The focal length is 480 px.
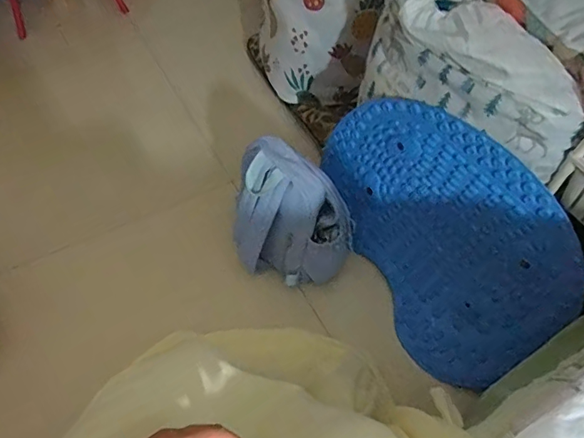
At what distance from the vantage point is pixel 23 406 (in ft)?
3.90

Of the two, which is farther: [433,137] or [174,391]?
[433,137]

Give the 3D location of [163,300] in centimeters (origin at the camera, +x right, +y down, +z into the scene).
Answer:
(-33.3, 20.9, 123.6)

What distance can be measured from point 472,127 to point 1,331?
1159 mm

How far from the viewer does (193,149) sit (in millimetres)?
2122

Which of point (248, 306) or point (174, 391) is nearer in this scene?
point (174, 391)

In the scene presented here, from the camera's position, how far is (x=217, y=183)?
2088 mm

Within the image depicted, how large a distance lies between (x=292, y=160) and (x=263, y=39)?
0.71 meters

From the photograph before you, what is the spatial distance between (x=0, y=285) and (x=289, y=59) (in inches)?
37.71

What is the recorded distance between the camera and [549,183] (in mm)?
838

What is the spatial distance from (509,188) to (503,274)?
18.6 centimetres

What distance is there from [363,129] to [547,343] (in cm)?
54.9

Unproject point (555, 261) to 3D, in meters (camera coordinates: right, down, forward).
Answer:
(0.475, 0.077, 0.865)

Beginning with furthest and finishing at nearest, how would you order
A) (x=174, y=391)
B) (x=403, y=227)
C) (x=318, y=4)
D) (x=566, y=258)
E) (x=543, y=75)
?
(x=318, y=4) → (x=403, y=227) → (x=566, y=258) → (x=543, y=75) → (x=174, y=391)

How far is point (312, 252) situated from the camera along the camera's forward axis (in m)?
1.03

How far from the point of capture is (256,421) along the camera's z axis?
533mm

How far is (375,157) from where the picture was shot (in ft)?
3.51

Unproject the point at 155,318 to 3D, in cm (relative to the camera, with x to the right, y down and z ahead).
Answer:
(-35.8, 26.2, 125.5)

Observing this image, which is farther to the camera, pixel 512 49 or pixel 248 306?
pixel 248 306

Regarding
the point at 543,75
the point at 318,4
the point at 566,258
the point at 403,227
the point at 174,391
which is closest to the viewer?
the point at 174,391

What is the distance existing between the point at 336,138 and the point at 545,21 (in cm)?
50.5

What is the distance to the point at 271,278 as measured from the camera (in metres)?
1.09

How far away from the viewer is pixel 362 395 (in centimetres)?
89.4
